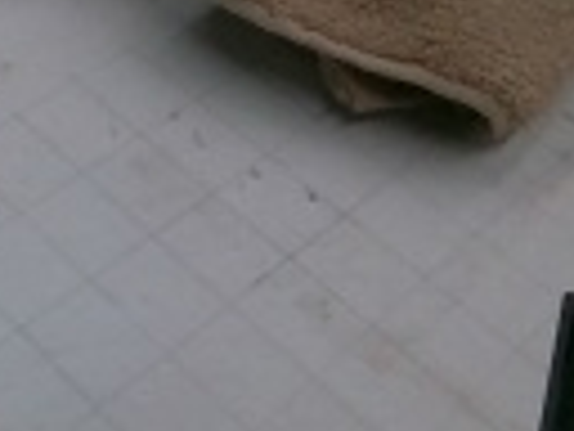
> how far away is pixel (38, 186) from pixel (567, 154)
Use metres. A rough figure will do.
0.13
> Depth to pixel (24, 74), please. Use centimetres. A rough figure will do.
24
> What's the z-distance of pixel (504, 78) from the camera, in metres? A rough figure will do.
0.25
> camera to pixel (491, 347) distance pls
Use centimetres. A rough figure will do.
22
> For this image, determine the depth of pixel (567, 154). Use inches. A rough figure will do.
11
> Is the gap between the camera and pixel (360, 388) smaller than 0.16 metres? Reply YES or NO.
NO.
